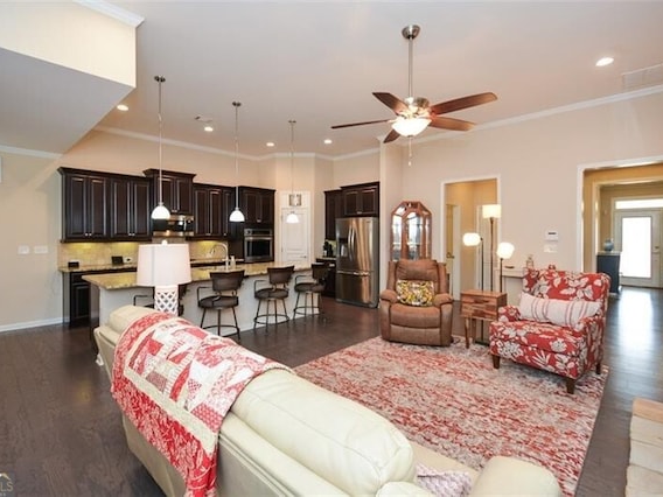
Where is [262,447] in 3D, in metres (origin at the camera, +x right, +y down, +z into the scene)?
(-0.19, 0.54, 0.92)

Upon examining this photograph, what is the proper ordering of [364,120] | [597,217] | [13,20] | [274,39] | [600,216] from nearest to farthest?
1. [13,20]
2. [274,39]
3. [364,120]
4. [597,217]
5. [600,216]

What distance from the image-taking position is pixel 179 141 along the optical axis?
6.66 metres

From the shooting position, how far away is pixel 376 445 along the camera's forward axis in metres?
0.81

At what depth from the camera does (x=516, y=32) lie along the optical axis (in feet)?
10.6

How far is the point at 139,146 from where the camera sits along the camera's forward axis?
615 centimetres

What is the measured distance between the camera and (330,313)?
6155mm

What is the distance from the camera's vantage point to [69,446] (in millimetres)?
2199

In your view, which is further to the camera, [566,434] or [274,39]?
[274,39]

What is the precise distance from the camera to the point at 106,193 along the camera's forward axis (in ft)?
17.8

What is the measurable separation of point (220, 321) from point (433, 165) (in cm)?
465

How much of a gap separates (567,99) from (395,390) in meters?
4.57

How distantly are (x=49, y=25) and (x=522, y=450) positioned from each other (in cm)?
443

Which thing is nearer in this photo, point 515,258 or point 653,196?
point 515,258

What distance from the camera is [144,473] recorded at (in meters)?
1.98

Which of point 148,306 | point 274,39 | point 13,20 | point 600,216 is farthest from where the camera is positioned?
point 600,216

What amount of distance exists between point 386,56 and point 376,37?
370mm

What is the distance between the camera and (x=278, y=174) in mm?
7718

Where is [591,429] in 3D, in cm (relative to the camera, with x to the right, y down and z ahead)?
(184, 129, 254)

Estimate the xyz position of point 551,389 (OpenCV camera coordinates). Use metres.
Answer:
(1.94, 1.25, 3.15)

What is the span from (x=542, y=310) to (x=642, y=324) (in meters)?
3.18

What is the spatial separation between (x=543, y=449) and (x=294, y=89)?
4.32 metres

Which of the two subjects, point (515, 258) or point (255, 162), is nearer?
point (515, 258)
